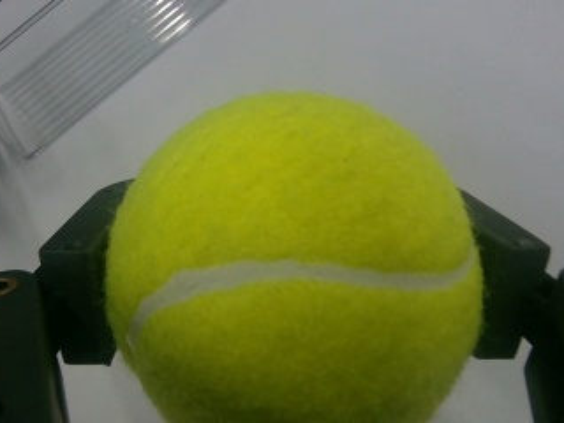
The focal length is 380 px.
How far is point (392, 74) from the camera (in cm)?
22.6
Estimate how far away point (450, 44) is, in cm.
22.2
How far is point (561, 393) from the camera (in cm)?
6.5
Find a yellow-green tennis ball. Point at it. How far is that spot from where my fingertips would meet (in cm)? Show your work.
Where the fingertips would meet: pixel (278, 233), depth: about 11.2 cm
Yellow-green tennis ball: pixel (293, 279), depth: about 5.6 cm
Ahead = object depth - fingertip depth = 5.6 - 11.2 = -5.6 cm
Right of the fingertips: about -0.2 cm
Down from the fingertips: about 0.3 cm
Straight-line distance = sqrt(ahead^2 + right^2 + down^2) = sqrt((-5.6)^2 + (-0.2)^2 + 0.3^2) = 5.6 cm
